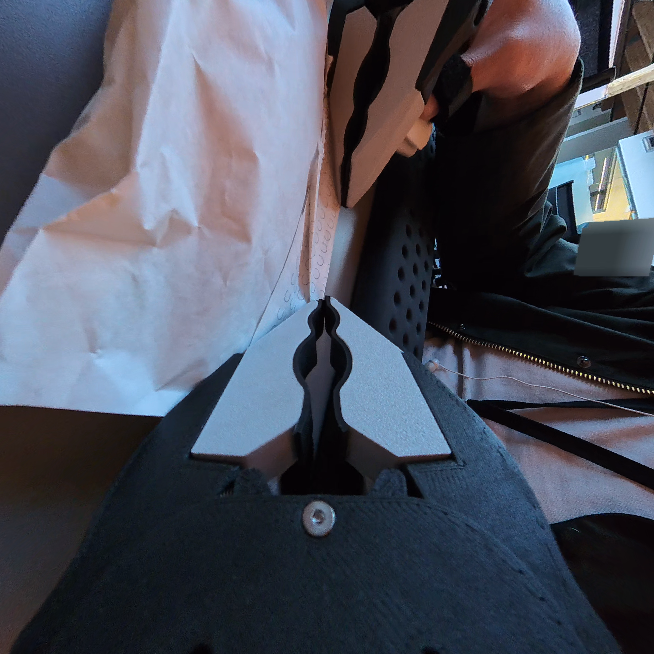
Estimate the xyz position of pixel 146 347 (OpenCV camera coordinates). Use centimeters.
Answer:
(-4.5, 0.5, 6.9)

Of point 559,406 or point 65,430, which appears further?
point 559,406

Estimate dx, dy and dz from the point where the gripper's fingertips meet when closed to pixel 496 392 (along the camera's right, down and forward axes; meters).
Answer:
(0.180, 0.084, 0.138)

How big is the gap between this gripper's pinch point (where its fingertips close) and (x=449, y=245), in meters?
0.258

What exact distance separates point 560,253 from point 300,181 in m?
0.358

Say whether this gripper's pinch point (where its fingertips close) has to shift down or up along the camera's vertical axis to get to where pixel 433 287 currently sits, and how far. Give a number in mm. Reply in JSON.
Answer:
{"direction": "up", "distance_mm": 40}

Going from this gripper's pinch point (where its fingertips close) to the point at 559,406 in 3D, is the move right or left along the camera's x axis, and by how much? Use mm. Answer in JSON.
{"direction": "right", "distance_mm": 226}

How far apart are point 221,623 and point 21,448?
0.208 feet

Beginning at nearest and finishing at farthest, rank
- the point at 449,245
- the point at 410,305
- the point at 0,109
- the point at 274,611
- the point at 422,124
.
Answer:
1. the point at 274,611
2. the point at 0,109
3. the point at 422,124
4. the point at 410,305
5. the point at 449,245

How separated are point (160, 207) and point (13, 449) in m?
0.065

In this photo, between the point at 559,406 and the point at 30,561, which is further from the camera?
the point at 559,406

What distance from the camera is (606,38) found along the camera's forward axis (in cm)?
66.1

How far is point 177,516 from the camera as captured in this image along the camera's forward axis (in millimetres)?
51

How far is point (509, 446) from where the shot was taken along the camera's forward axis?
0.868ft

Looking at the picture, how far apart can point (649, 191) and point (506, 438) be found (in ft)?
20.940

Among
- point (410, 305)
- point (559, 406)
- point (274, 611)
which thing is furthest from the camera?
point (559, 406)

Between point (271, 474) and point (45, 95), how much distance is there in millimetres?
113

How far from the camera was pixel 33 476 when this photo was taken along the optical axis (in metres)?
0.066

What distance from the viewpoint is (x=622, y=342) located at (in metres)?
0.268

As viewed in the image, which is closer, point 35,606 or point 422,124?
point 35,606

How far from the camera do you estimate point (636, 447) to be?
241 mm

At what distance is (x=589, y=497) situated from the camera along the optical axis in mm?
229

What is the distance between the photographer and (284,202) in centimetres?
10.8

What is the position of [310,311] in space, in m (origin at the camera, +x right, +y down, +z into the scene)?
(-0.007, -0.007, 0.120)

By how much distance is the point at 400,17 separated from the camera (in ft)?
0.447

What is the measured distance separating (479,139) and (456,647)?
0.992ft

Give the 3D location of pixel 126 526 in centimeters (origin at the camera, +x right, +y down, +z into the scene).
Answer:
(-3.9, 3.8, 5.3)
